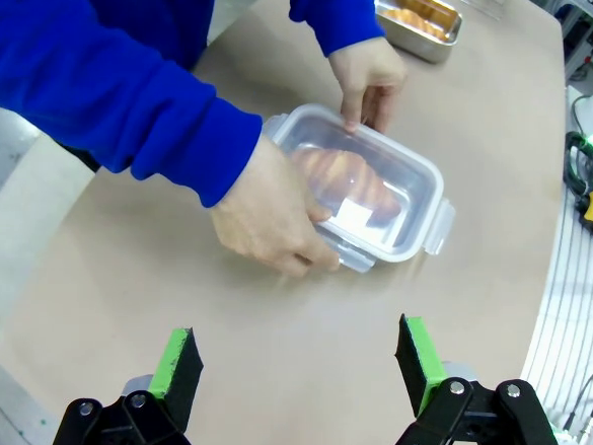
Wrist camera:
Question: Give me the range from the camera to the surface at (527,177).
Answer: 48.3 centimetres

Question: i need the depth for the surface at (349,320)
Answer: 38.7 centimetres

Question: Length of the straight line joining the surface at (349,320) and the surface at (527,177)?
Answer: 35.5 centimetres

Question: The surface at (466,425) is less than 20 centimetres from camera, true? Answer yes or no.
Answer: yes

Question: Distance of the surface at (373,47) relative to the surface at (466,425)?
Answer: 35.7 centimetres

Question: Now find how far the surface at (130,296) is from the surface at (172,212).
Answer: 10.9 centimetres

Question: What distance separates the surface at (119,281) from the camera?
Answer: 37.9 centimetres

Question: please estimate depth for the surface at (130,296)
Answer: 37.4 centimetres

